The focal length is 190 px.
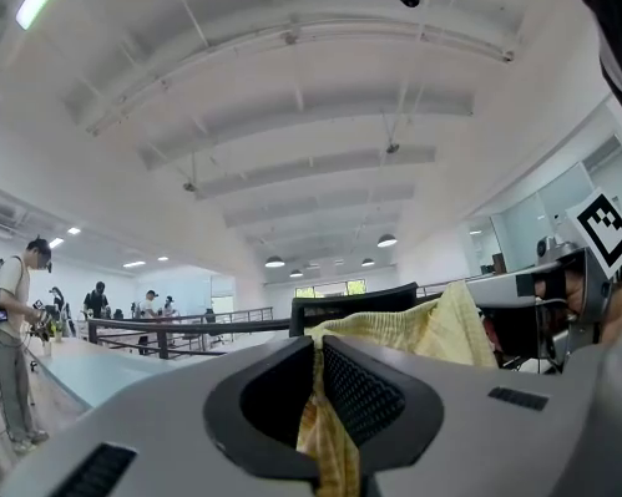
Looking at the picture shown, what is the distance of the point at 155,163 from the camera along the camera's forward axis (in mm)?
2734

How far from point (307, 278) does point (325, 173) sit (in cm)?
454.9

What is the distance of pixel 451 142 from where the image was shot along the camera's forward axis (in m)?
3.067

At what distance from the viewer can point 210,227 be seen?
4756 mm

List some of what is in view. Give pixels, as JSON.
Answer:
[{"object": "yellow cloth", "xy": [327, 447]}]

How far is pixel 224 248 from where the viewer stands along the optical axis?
5422 millimetres

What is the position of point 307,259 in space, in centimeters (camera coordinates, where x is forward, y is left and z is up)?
(728.9, 14.7, -43.9)

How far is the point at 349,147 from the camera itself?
340.1cm

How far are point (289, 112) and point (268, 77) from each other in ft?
2.159

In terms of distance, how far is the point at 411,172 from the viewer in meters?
4.274

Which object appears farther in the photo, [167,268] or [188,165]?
[167,268]

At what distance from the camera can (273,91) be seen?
6.833ft

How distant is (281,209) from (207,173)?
91.03 inches

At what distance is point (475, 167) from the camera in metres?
2.702

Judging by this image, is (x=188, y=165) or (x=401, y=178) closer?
(x=188, y=165)

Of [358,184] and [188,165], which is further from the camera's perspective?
[358,184]

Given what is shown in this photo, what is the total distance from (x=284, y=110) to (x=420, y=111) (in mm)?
2144

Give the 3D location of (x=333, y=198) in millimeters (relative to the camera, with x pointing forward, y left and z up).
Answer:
(5262, -642, 1436)
